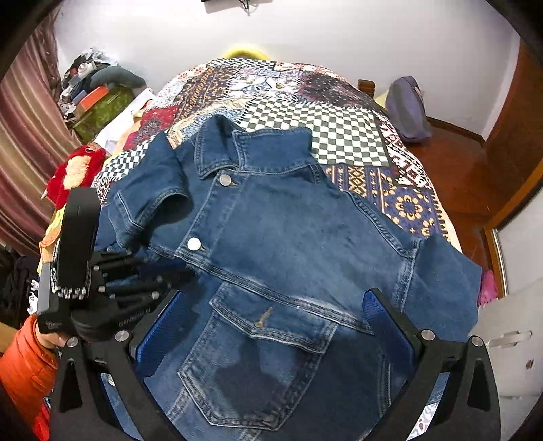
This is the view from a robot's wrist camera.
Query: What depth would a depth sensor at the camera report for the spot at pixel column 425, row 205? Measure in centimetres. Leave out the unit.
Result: 24.2
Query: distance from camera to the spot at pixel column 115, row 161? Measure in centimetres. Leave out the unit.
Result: 41.0
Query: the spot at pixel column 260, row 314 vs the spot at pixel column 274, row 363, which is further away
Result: spot at pixel column 260, row 314
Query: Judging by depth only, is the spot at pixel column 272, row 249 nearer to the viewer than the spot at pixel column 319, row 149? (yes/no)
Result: Yes
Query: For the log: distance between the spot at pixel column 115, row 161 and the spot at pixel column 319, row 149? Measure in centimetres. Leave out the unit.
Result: 50.6
